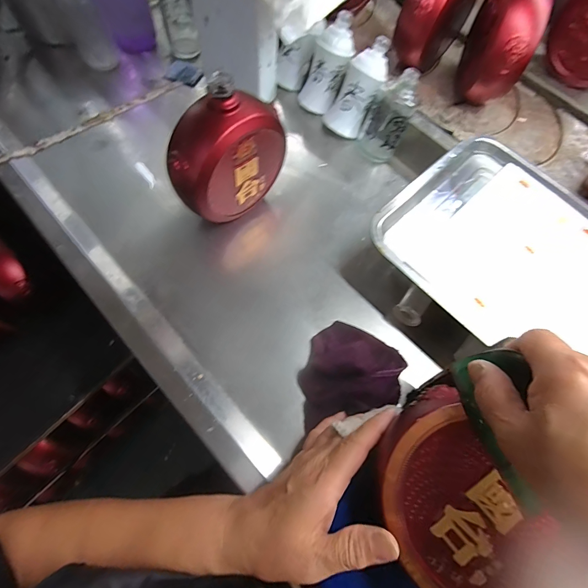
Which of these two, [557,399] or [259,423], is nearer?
[557,399]

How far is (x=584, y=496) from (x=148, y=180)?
67.4 centimetres

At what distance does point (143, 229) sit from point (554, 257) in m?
0.669

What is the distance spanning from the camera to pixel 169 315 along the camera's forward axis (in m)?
0.369

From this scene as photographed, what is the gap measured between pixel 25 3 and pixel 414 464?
77.7cm

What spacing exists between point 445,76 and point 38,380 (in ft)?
2.766

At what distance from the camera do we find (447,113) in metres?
0.502

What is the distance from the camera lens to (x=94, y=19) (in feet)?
1.571

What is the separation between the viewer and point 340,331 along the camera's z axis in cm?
37.1

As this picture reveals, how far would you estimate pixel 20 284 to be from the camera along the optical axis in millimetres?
489

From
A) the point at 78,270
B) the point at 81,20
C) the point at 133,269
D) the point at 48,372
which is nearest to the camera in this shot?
the point at 78,270

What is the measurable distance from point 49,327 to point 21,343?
1.76 inches

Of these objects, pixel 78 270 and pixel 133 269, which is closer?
pixel 78 270

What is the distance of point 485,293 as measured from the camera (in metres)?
0.355

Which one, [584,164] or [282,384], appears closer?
[282,384]

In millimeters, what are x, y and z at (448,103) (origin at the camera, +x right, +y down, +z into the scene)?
(239, -294, 514)

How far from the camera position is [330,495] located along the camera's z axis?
0.760 feet

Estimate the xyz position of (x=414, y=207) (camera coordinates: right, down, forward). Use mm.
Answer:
(142, -102, 391)

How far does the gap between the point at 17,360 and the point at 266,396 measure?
47.2 centimetres

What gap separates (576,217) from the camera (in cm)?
40.8

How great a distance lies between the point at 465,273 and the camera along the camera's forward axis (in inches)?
14.63

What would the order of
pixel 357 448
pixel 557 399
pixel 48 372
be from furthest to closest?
1. pixel 48 372
2. pixel 357 448
3. pixel 557 399

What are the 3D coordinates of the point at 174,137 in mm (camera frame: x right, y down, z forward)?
(-118, -154, 328)
